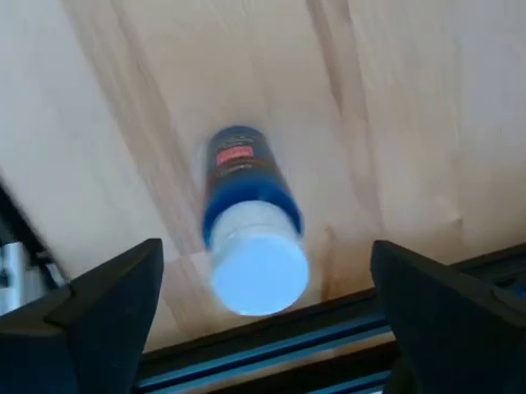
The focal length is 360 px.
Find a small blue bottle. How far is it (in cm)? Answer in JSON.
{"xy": [250, 220], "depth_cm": 9.7}
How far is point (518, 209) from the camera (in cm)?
20.9
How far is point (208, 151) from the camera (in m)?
0.172
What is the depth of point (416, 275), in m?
0.084
